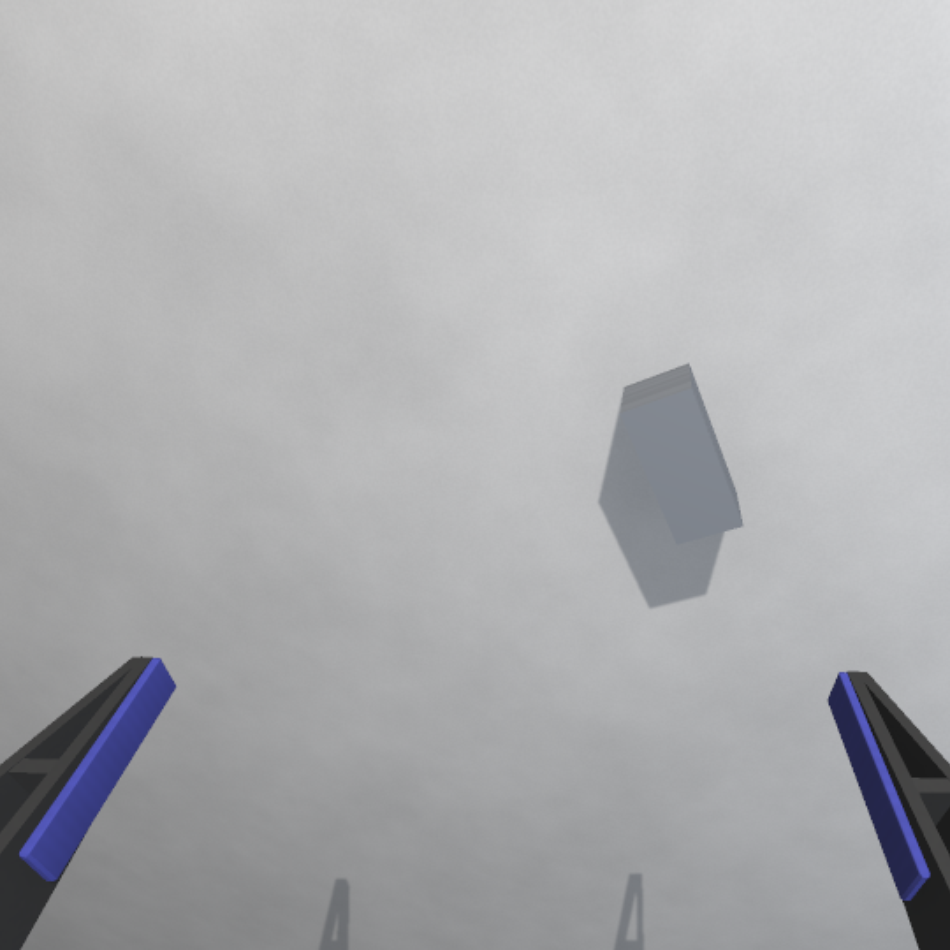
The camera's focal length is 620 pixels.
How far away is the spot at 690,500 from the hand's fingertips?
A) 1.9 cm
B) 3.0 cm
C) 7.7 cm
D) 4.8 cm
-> C
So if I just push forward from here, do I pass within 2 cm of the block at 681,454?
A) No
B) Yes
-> A
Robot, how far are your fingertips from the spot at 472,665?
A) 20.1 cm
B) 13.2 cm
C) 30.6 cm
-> B
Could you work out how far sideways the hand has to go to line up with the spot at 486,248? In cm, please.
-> 1.1 cm to the left
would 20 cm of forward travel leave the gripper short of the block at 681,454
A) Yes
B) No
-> B
